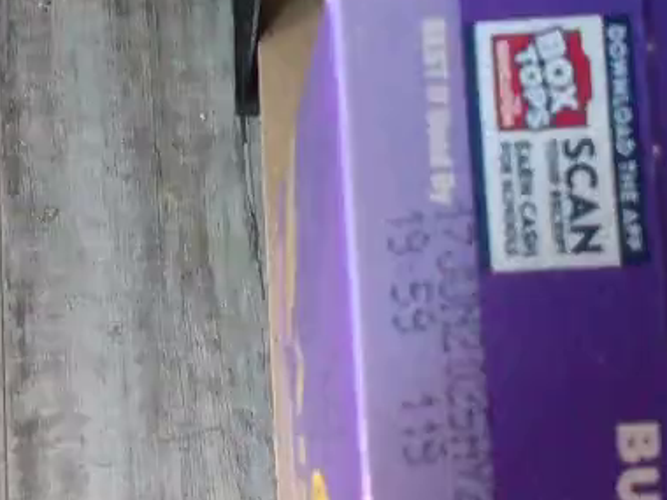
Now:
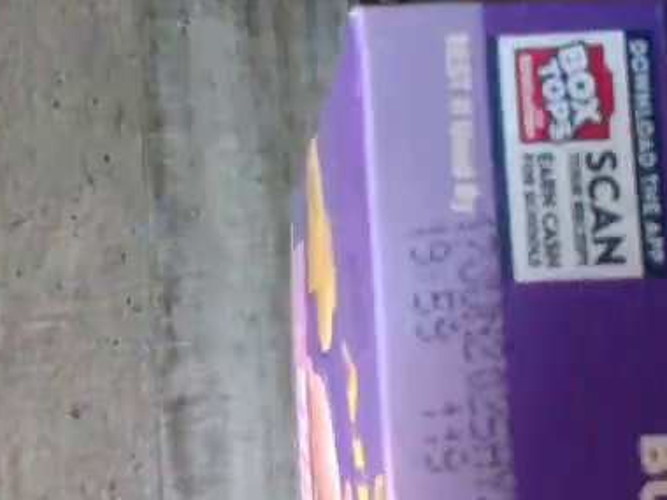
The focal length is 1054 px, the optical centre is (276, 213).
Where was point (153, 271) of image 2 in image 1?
[5, 277]
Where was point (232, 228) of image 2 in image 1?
[95, 230]
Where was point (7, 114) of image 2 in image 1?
out of view
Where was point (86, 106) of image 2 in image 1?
out of view
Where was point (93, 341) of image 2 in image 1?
out of view
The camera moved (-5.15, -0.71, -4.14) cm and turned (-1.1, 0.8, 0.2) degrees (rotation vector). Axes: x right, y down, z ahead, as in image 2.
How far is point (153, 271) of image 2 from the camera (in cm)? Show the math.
In image 1: (5, 277)
Lens distortion: small
Corrected for the turn = (5, 277) rotated by (1.1, -0.8, -0.2) degrees = (-10, 258)
Parallax in x = -10 - 153 = -163 px
Pixels from centre = -10 - 276 = -286 px
Depth = (focal length * move right - pixels from centre * move ahead) / parallax = (1054 * (-5.15) - (-286) * (-4.14)) / (-163) = (-5428.1 - 1184.04) / (-163) = -6612.14 / (-163) = 40.6 cm
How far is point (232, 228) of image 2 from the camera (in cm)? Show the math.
In image 1: (95, 230)
Lens distortion: small
Corrected for the turn = (95, 230) rotated by (1.1, -0.8, -0.2) degrees = (80, 210)
Parallax in x = 80 - 232 = -152 px
Pixels from centre = 80 - 276 = -196 px
Depth = (focal length * move right - pixels from centre * move ahead) / parallax = (1054 * (-5.15) - (-196) * (-4.14)) / (-152) = (-5428.1 - 811.44) / (-152) = -6239.54 / (-152) = 41.0 cm
